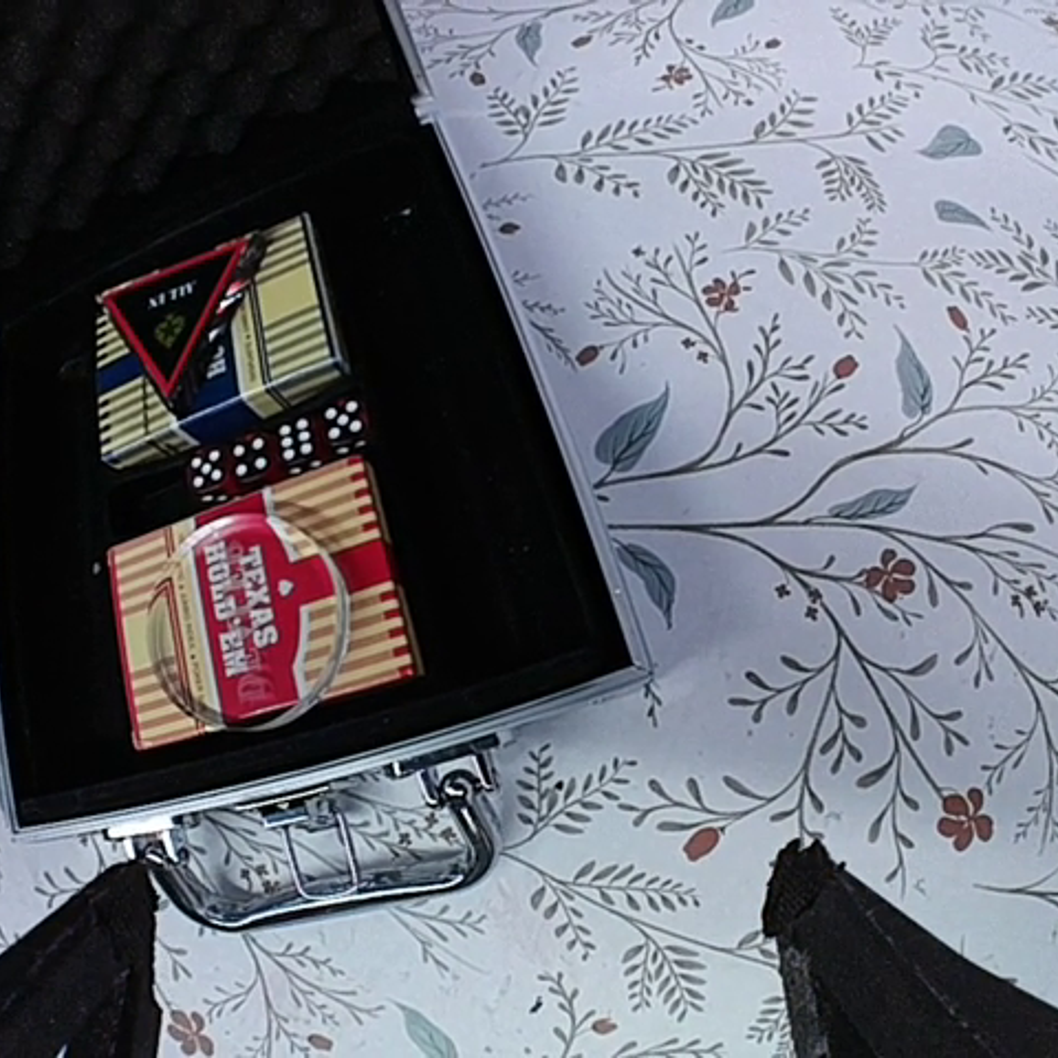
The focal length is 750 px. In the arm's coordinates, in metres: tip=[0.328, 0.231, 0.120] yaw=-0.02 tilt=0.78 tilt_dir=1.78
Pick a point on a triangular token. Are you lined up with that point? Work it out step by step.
Triangular token: at (188, 311)
Spot straight below the gripper: (555, 832)
Offset right in the image ≈ -0.105 m
Offset up in the image ≈ 0.160 m
Image right, in the arm's axes = (cos(yaw), sin(yaw)) = (cos(-0.02), sin(-0.02)) = (1.000, -0.020)
Image up, in the arm's axes = (-sin(yaw), cos(yaw)) = (0.020, 1.000)
Move = offset right × image right + offset up × image up = -0.105 × (1.000, -0.020) + 0.160 × (0.020, 1.000) = (-0.102, 0.162) m
Goal = tip + move = (0.328, 0.231) + (-0.102, 0.162) = (0.226, 0.393) m
Length of the move = √((-0.102)² + 0.162²) = 0.191 m
Lined up (within 0.02 m)? 0.191 ≥ 0.02, so no
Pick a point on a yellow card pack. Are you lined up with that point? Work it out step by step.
Yellow card pack: at (221, 342)
Spot straight below the gripper: (555, 832)
Offset right in the image ≈ -0.097 m
Offset up in the image ≈ 0.153 m
Image right, in the arm's axes = (cos(yaw), sin(yaw)) = (cos(-0.02), sin(-0.02)) = (1.000, -0.020)
Image up, in the arm's axes = (-sin(yaw), cos(yaw)) = (0.020, 1.000)
Move = offset right × image right + offset up × image up = -0.097 × (1.000, -0.020) + 0.153 × (0.020, 1.000) = (-0.094, 0.155) m
Goal = tip + move = (0.328, 0.231) + (-0.094, 0.155) = (0.234, 0.386) m
Length of the move = √((-0.094)² + 0.155²) = 0.181 m
Lined up (within 0.02 m)? 0.181 ≥ 0.02, so no
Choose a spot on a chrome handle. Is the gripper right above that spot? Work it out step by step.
Chrome handle: at (331, 849)
Spot straight below the gripper: (555, 832)
Offset right in the image ≈ -0.068 m
Offset up in the image ≈ -0.006 m
Image right, in the arm's axes = (cos(yaw), sin(yaw)) = (cos(-0.02), sin(-0.02)) = (1.000, -0.020)
Image up, in the arm's axes = (-sin(yaw), cos(yaw)) = (0.020, 1.000)
Move = offset right × image right + offset up × image up = -0.068 × (1.000, -0.020) + (-0.006) × (0.020, 1.000) = (-0.068, -0.005) m
Goal = tip + move = (0.328, 0.231) + (-0.068, -0.005) = (0.260, 0.226) m
Length of the move = √((-0.068)² + (-0.005)²) = 0.068 m
Lined up (within 0.02 m)? 0.068 ≥ 0.02, so no
